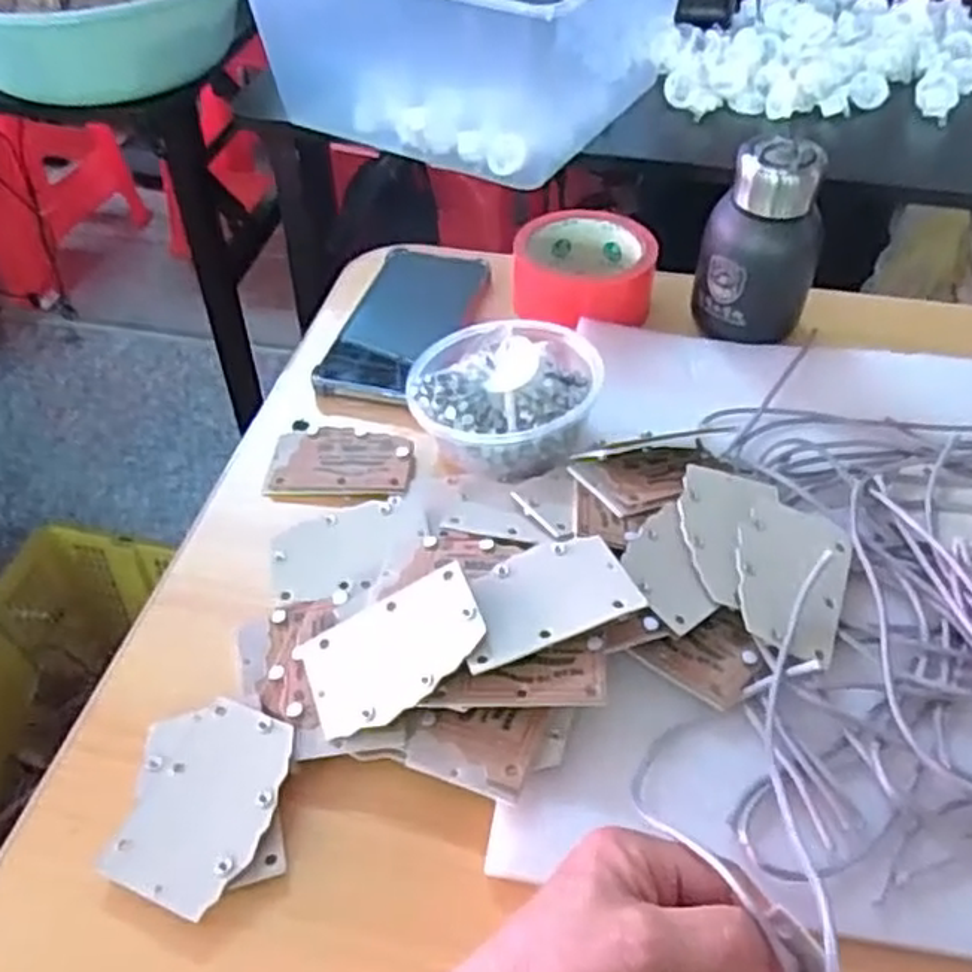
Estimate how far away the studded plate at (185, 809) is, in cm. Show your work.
Opposite edges: (239, 701), (162, 908)
Actual size across the view ≈ 9.3 cm
Size in pixels = √((239 − 162)² + (908 − 701)²) = 221 px
Focal length ≈ 920 px
Distance = focal length × actual size / size in pixels = 920 × 9.3 / 221 = 38.7 cm
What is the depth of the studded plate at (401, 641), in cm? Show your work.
Opposite edges: (312, 700), (480, 610)
Actual size across the view ≈ 8.5 cm
Size in pixels = √((480 − 312)² + (700 − 610)²) = 191 px
Distance = focal length × actual size / size in pixels = 920 × 8.5 / 191 = 40.9 cm
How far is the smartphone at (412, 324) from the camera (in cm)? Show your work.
Opposite edges: (450, 254), (357, 398)
Actual size across the view ≈ 11.8 cm
Size in pixels = √((450 − 357)² + (398 − 254)²) = 171 px
Distance = focal length × actual size / size in pixels = 920 × 11.8 / 171 = 63.5 cm
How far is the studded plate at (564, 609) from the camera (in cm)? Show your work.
Opposite edges: (465, 662), (640, 591)
Actual size across the view ≈ 8.7 cm
Size in pixels = √((640 − 465)² + (662 − 591)²) = 189 px
Distance = focal length × actual size / size in pixels = 920 × 8.7 / 189 = 42.3 cm
